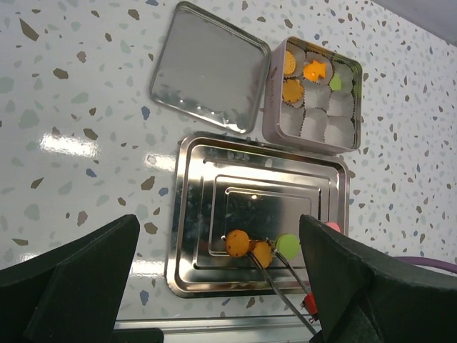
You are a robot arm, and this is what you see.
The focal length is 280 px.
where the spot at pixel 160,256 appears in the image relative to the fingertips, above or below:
below
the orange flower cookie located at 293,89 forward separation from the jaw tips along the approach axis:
0.368 m
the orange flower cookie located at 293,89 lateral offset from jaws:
0.120 m to the right
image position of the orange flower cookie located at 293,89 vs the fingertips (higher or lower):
higher
